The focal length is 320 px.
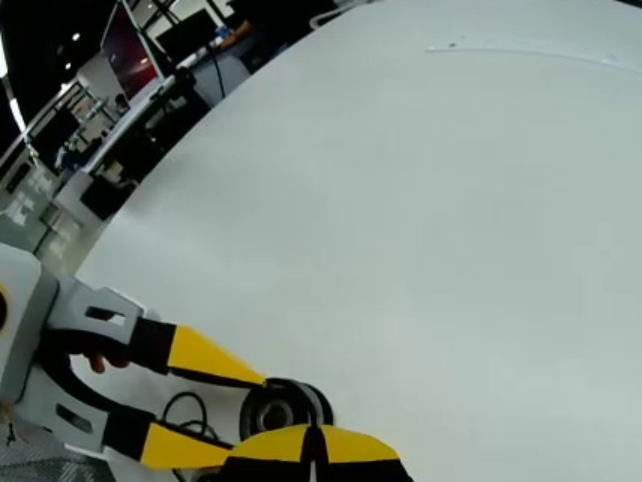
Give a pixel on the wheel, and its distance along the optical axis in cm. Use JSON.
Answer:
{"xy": [278, 412], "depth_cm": 12.6}

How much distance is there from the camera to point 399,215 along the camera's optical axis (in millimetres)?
196

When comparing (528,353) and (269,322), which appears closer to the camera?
(528,353)

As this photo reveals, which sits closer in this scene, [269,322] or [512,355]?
[512,355]

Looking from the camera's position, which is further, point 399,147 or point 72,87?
point 72,87

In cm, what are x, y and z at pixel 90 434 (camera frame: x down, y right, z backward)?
(8.2, -10.1, -9.2)

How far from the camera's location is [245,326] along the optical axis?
193mm

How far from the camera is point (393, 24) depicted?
51.7 centimetres

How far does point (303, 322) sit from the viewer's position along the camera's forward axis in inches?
6.94

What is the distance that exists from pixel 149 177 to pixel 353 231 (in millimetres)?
493

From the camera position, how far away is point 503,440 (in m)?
0.094

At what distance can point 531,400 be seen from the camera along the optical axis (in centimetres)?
9.9

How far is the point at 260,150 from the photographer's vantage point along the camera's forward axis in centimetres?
34.9

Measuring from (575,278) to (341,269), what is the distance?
0.438 feet

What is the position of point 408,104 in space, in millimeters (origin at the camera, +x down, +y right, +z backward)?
(-133, 84, -279)

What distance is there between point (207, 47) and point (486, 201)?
2669 mm

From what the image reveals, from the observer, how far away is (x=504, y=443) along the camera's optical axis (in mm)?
93

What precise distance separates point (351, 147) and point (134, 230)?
1.065 ft
